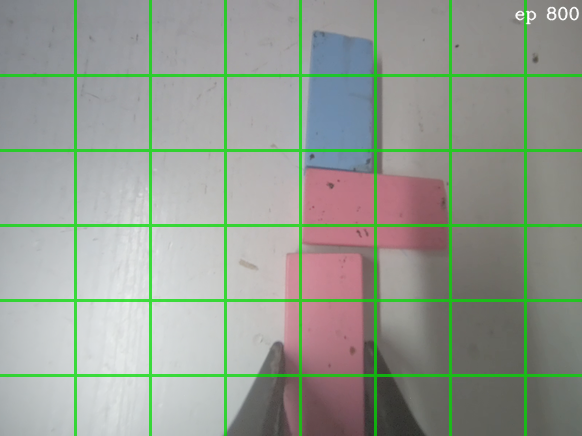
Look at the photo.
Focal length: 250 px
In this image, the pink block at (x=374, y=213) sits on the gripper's right.
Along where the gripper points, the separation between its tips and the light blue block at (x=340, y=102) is 5.2 centimetres.
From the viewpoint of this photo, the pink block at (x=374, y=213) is 9.9 centimetres away.
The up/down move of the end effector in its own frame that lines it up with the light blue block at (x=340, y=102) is 8.1 centimetres up.
